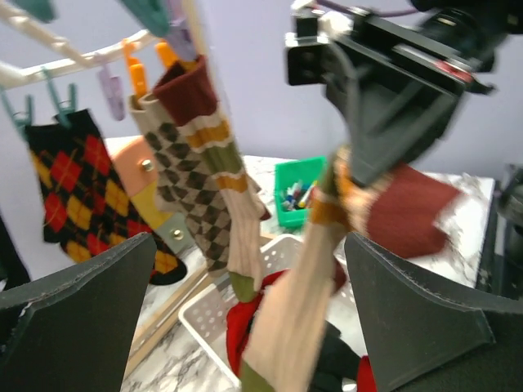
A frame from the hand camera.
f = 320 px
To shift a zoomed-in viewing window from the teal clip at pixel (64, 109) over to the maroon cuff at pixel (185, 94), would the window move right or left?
right
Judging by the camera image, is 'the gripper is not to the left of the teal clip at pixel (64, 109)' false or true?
true
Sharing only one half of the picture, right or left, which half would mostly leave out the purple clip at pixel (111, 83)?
right
